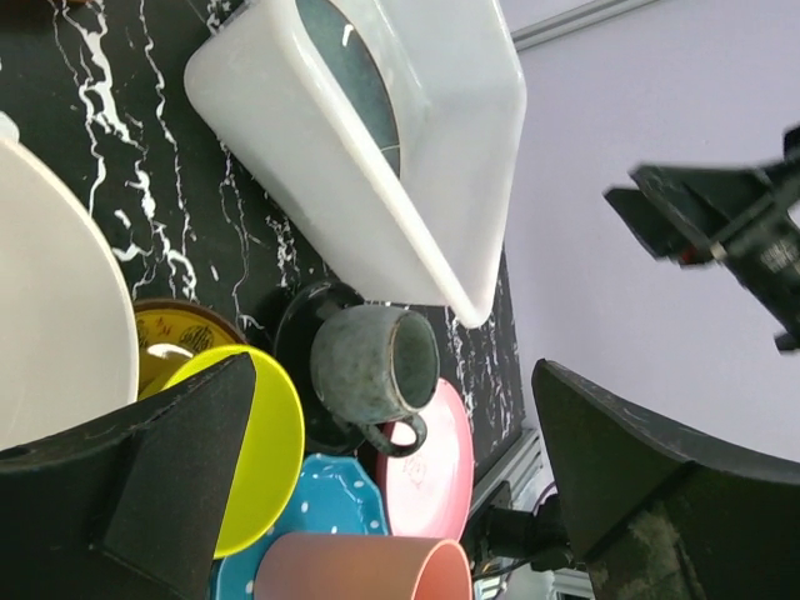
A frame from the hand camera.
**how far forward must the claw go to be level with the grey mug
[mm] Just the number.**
119

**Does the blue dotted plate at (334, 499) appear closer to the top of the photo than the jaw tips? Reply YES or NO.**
NO

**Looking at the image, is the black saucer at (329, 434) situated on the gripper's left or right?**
left

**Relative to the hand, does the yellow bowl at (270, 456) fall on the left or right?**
left

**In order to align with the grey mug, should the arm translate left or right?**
left

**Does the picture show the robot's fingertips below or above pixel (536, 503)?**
above

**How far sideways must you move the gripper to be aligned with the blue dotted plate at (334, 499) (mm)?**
left 55

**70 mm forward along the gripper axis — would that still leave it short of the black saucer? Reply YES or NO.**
YES

